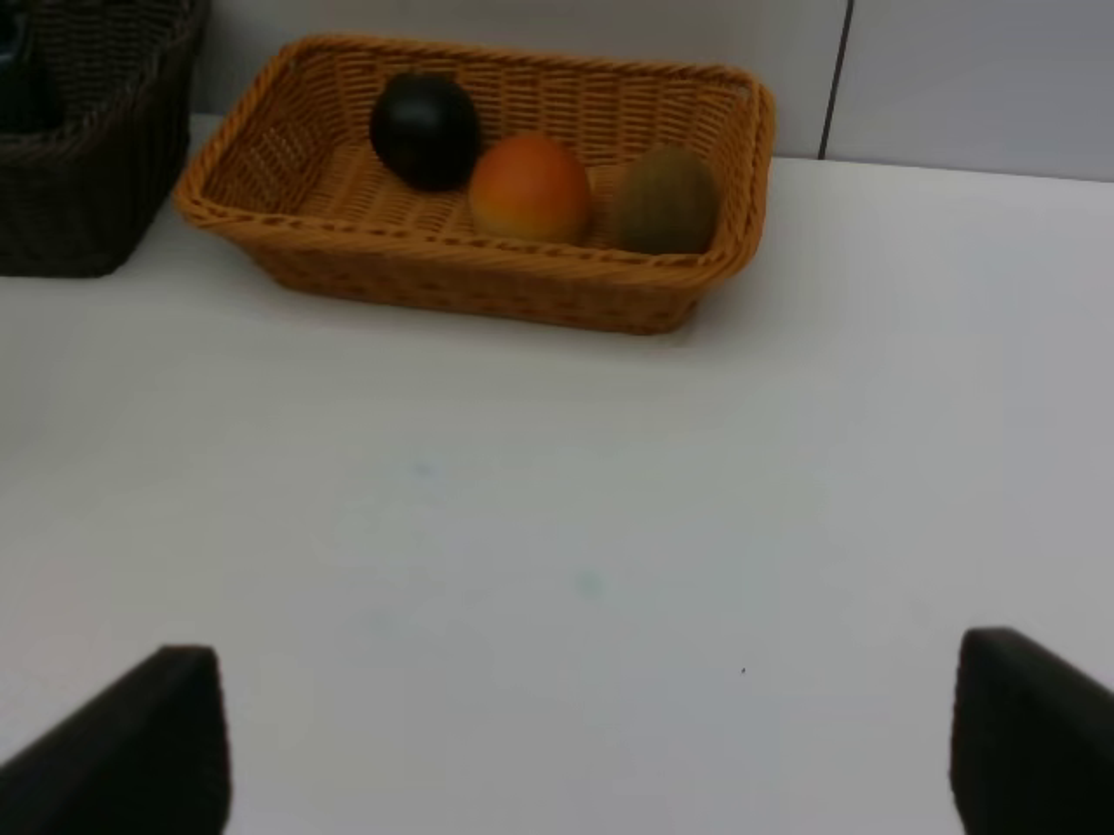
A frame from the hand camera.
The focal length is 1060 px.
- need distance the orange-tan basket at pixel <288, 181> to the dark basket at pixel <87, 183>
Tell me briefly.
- I get 11.3cm.
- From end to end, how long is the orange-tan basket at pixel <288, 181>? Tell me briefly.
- Looks like 29.5cm.
